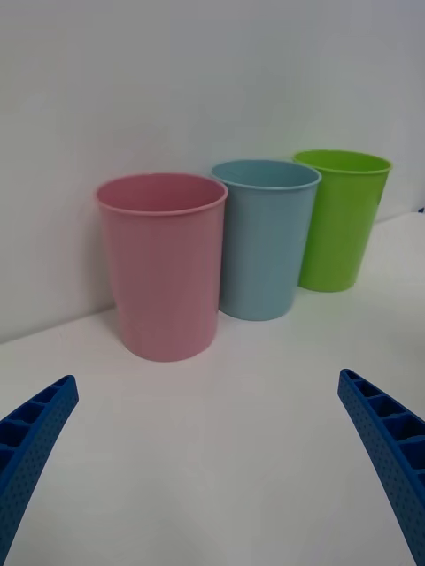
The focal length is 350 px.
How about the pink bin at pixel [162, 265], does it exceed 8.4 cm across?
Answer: yes
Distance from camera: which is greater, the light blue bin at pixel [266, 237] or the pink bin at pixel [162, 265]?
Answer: the light blue bin
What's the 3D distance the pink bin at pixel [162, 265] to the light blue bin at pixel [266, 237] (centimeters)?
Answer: 16.3 cm
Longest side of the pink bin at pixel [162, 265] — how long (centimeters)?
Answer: 26.6 cm
